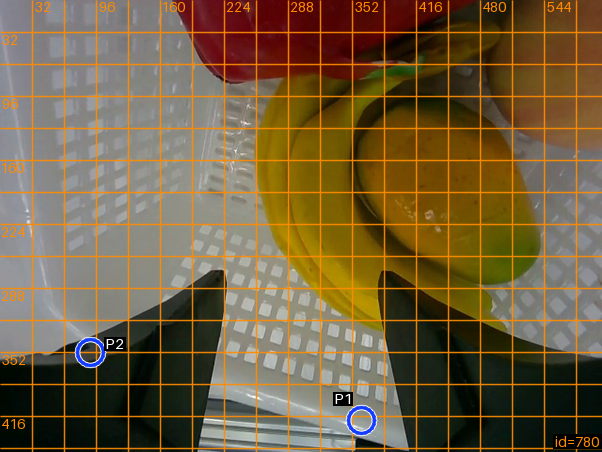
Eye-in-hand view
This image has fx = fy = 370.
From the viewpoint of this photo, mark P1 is nineteen centimetres away.
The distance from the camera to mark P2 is seven centimetres.
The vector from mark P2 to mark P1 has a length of sixteen centimetres.
